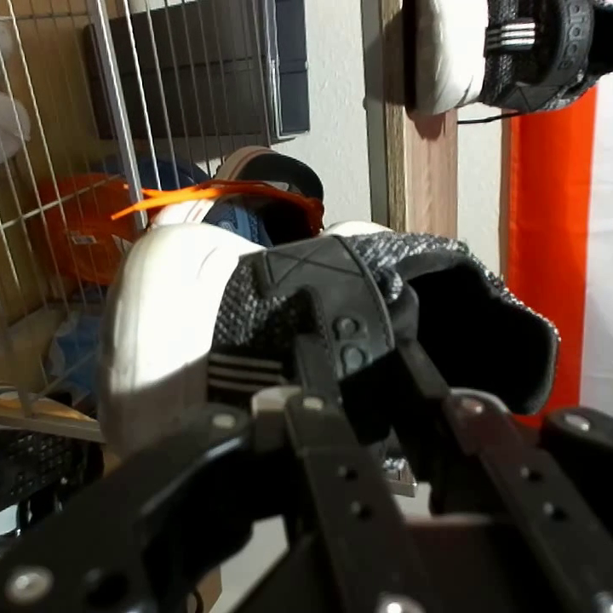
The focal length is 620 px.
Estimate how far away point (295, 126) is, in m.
1.02
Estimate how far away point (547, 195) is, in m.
0.94
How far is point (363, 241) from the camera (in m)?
0.18
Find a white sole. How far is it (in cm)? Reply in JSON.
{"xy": [449, 62], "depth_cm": 35.5}
